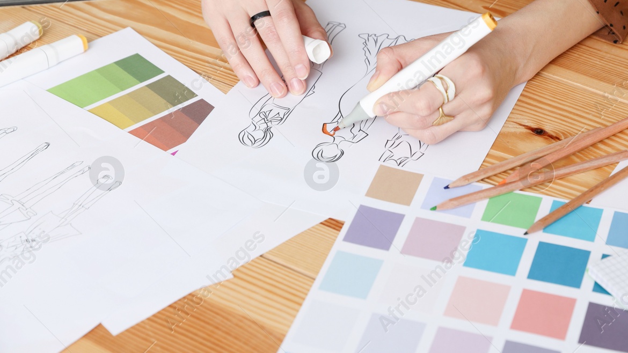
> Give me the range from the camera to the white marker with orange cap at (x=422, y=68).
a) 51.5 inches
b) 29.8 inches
b) 29.8 inches
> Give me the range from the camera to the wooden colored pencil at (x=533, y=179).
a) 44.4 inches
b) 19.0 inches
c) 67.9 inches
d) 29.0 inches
d) 29.0 inches
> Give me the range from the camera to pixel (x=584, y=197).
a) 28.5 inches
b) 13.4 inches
a) 28.5 inches
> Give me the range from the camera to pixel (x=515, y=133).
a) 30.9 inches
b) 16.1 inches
a) 30.9 inches
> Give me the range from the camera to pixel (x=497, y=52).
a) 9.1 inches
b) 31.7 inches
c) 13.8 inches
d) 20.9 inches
b) 31.7 inches
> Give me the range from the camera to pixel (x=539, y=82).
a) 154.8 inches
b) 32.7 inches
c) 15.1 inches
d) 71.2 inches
b) 32.7 inches
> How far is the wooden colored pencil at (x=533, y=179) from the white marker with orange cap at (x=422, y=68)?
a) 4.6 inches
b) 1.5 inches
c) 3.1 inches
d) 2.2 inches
a) 4.6 inches
